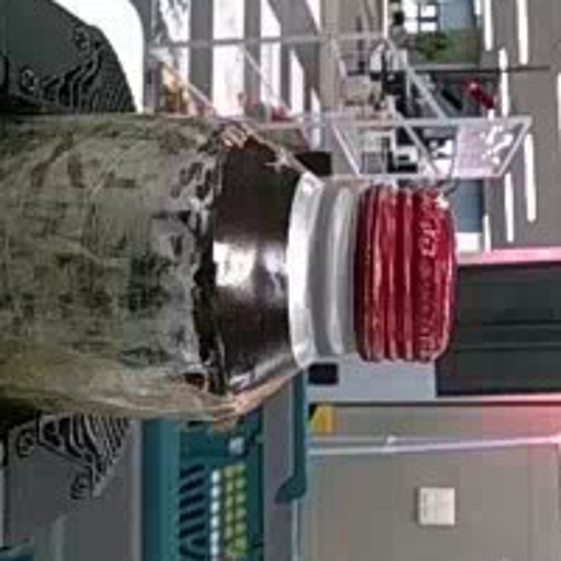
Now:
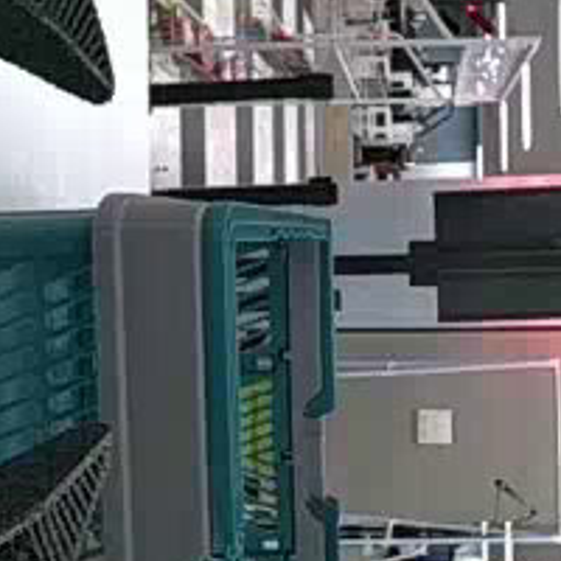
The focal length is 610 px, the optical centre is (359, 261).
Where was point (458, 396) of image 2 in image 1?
[460, 475]
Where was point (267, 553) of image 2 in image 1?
out of view
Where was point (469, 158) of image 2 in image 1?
[476, 229]
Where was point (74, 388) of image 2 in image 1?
hidden
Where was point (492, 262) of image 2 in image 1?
[487, 337]
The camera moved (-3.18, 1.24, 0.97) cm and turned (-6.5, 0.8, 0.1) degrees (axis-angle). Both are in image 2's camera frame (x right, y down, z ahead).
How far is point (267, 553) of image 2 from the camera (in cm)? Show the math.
In image 1: out of view, so can't triangulate
Depth by eye: about 56.7 cm
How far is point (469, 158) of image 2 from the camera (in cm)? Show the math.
In image 1: (476, 229)
Lens distortion: small
Without the rotation = (476, 229) rotated by (6.5, -0.8, -0.1) degrees = (468, 159)
Disparity in x = 468 - 469 = -1 px, too small to triangulate
Depth by eye: about 675.5 cm
